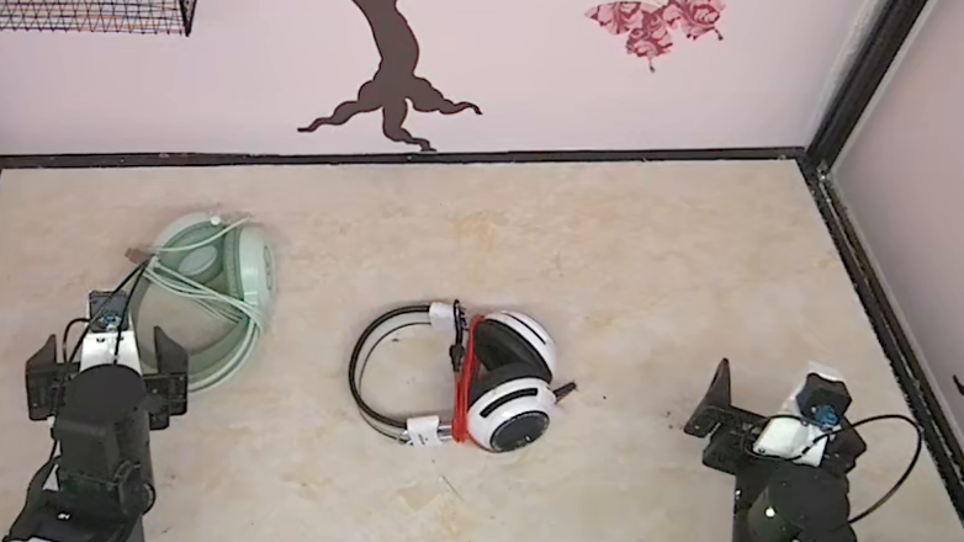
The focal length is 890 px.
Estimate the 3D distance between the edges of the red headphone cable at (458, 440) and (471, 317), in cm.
12.9
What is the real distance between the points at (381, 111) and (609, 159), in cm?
32.9
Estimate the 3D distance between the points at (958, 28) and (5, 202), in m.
1.214
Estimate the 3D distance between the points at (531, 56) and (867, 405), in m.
0.575
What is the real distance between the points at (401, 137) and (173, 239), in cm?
37.8
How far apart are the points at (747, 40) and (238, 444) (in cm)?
82.4
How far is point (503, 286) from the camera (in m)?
1.103
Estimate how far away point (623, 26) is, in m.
1.143
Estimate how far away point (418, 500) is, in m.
0.925
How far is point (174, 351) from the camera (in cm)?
79.9
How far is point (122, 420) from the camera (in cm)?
64.6
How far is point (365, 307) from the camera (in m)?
1.072
